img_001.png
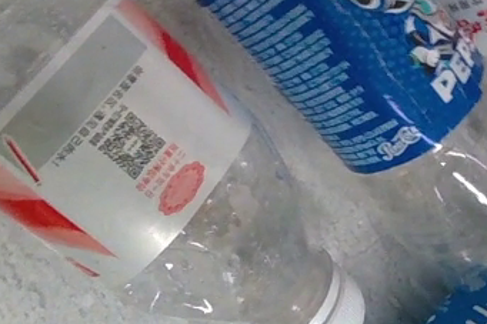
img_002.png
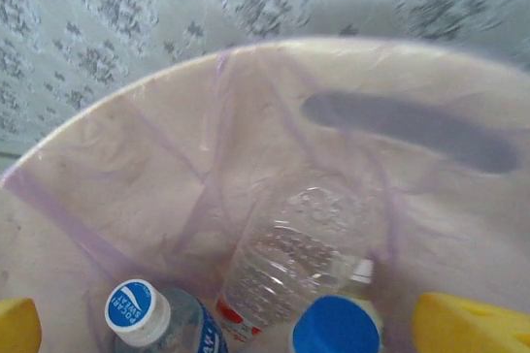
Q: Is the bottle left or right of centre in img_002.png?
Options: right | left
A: left
